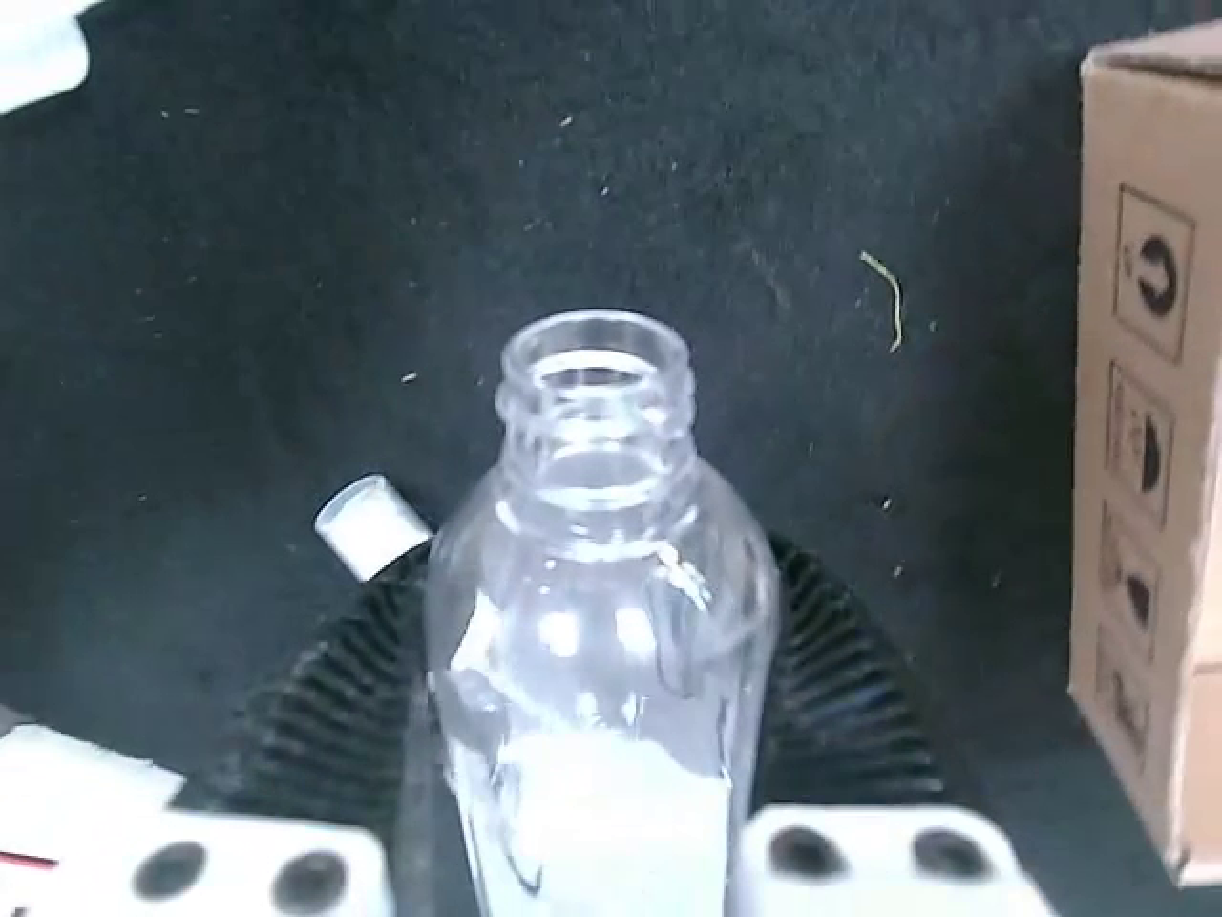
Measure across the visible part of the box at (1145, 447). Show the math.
Physical size ≈ 15.2 cm
Endpoints: (1145, 39), (1145, 826)
Size in the image = 826 − 39 = 787 px
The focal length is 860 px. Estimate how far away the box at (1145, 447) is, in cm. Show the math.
Depth = focal length × physical size / size in the image = 860 × 15.2 / 787 = 16.6 cm
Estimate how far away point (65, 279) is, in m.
0.179
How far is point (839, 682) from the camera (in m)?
0.099
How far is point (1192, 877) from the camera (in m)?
0.173
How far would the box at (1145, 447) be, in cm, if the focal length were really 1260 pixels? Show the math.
Depth = focal length × physical size / size in the image = 1260 × 15.2 / 787 = 24.3 cm
